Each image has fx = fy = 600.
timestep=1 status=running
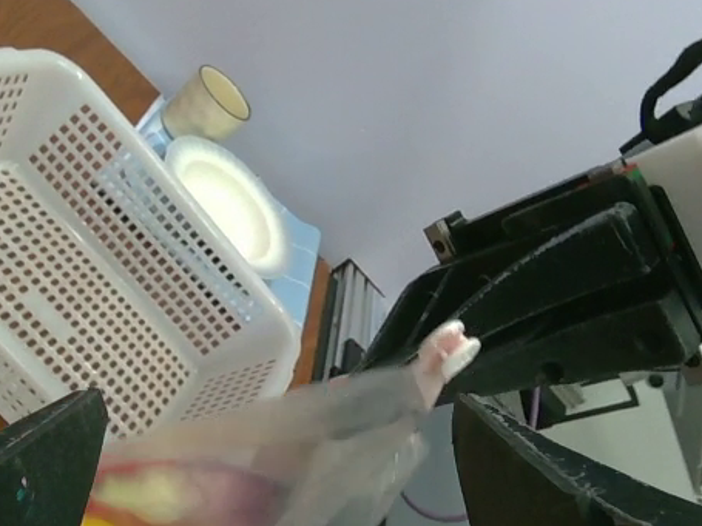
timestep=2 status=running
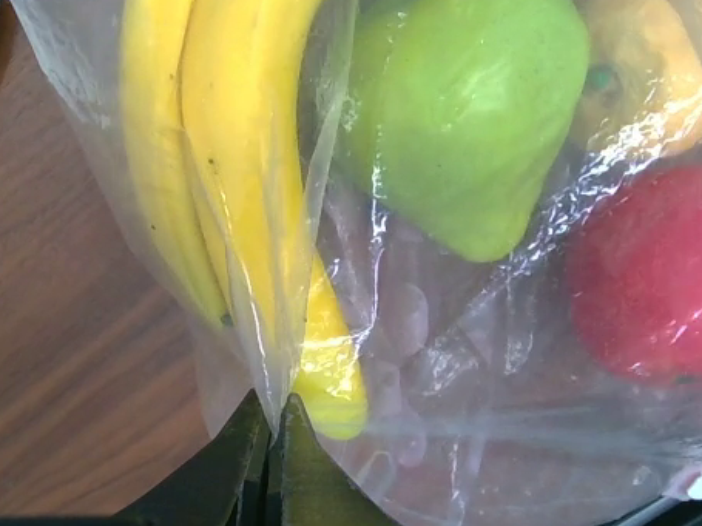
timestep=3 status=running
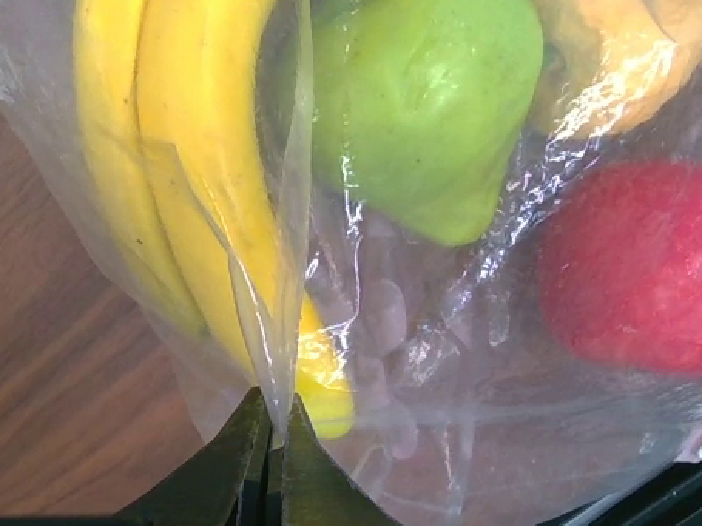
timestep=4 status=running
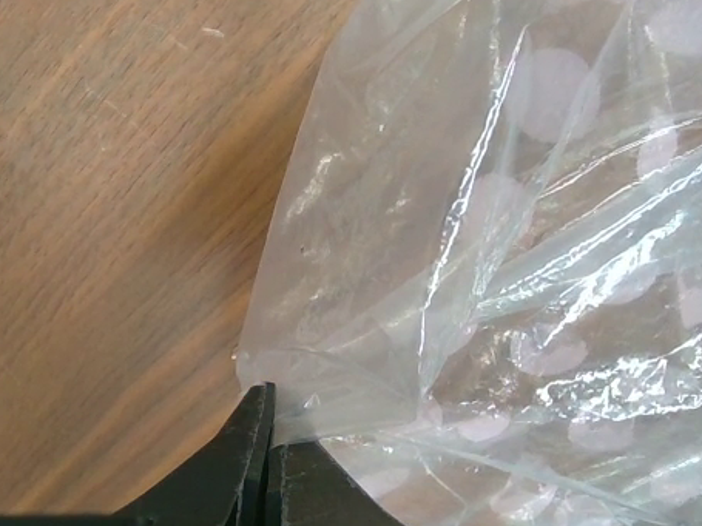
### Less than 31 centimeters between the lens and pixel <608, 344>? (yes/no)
Yes

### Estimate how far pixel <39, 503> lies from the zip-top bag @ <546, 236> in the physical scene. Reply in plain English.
Estimated: 21.7 centimeters.

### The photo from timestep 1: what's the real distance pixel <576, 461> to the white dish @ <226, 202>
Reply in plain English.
Close to 71.8 centimeters.

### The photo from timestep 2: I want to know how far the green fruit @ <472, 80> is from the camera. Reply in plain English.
Its depth is about 16.5 centimeters.

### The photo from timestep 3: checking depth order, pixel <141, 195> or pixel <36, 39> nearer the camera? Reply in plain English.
Pixel <141, 195>, it seems.

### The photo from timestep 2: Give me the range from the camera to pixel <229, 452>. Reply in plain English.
10.1 centimeters, roughly.

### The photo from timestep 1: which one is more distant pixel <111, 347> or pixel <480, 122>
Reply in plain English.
The more distant is pixel <480, 122>.

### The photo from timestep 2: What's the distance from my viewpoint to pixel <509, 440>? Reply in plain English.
Around 26.9 centimeters.

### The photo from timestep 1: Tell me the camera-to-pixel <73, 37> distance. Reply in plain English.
Close to 74.5 centimeters.

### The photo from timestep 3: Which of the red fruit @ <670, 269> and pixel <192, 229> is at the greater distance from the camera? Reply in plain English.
The red fruit @ <670, 269> is further.

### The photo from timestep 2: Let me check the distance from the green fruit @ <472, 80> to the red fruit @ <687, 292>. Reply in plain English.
Best guess: 10.6 centimeters.

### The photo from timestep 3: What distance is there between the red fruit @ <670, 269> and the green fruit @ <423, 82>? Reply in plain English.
I'd say 10.6 centimeters.

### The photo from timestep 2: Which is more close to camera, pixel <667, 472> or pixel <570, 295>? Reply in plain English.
It's pixel <570, 295>.

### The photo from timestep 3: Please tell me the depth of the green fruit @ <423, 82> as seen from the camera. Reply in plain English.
15.8 centimeters.

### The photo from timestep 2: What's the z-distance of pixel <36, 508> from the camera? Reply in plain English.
About 24.9 centimeters from the camera.

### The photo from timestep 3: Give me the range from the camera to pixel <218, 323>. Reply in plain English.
It's 14.3 centimeters away.

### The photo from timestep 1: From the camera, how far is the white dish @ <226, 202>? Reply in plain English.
Maybe 77.9 centimeters.

